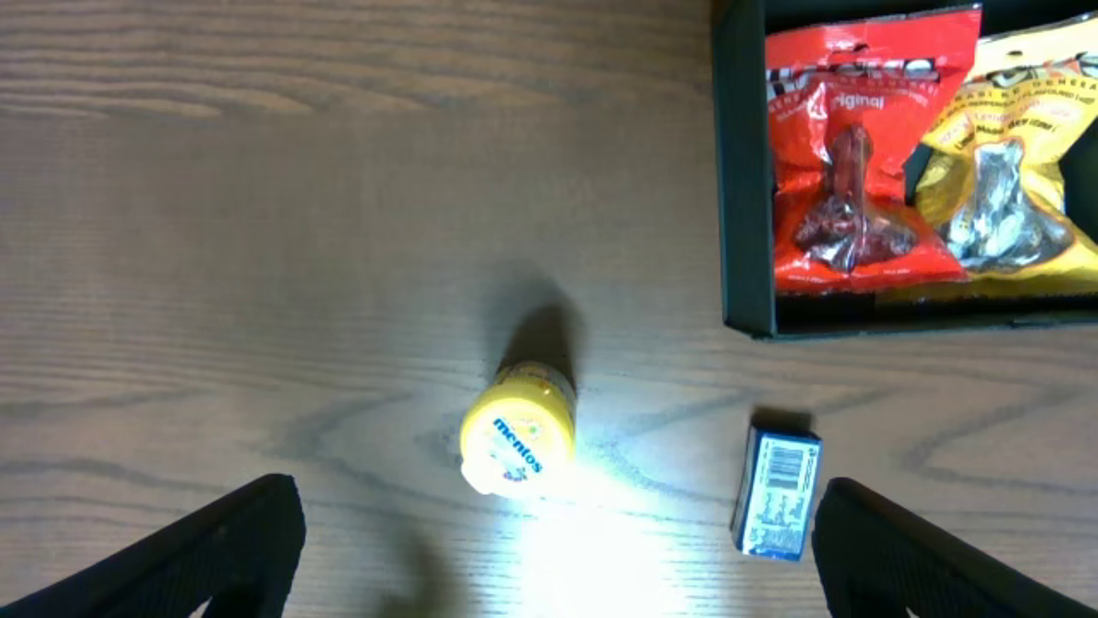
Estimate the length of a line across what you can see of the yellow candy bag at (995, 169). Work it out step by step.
Physical size: about 13.6 cm
Edge pixels: (995, 36), (995, 296)
Size in pixels = 296 - 36 = 260 px
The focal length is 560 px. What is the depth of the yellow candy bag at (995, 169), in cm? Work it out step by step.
Depth = focal length * physical size / size in pixels = 560 * 13.6 / 260 = 29.3 cm
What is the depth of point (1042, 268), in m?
0.29
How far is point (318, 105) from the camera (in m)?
0.35
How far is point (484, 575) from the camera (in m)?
0.37
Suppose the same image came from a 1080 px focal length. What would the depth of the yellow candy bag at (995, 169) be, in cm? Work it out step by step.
Depth = focal length * physical size / size in pixels = 1080 * 13.6 / 260 = 56.5 cm
